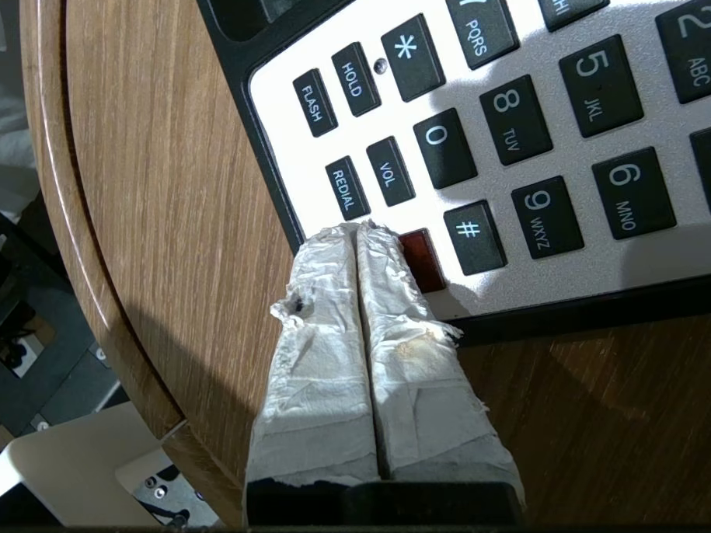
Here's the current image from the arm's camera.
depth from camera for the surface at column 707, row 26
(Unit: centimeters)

8.3cm

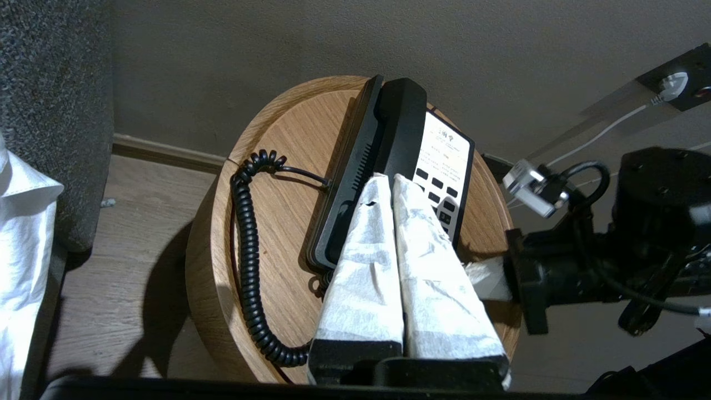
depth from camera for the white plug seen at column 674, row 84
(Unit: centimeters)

57.1cm

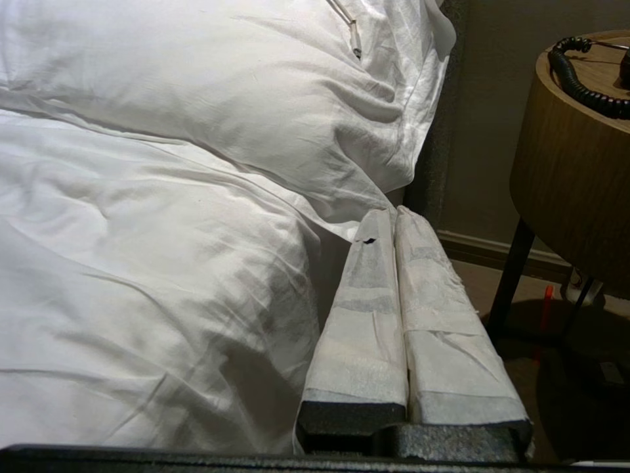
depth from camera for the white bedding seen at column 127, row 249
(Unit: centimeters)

29.2cm

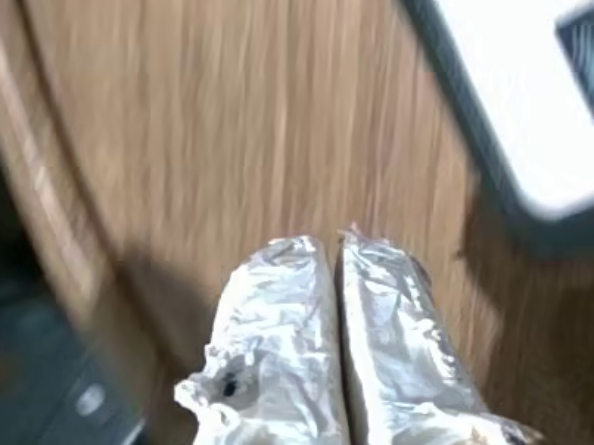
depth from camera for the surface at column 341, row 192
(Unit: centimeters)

17.8cm

